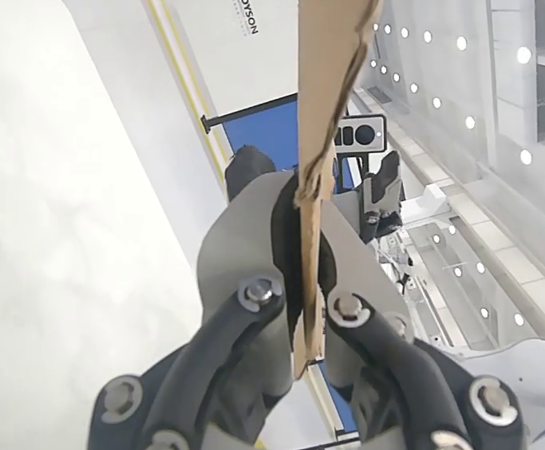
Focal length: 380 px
nearer the camera, the spot at (522, 204) or the spot at (233, 68): the spot at (233, 68)
farther from camera (the spot at (223, 60) vs the spot at (54, 154)): the spot at (223, 60)
the spot at (264, 285) z distance from camera: 9 cm
closest to lens, the spot at (408, 90) or the spot at (160, 438): the spot at (160, 438)
real distance the spot at (54, 154) to the spot at (408, 90): 798 cm
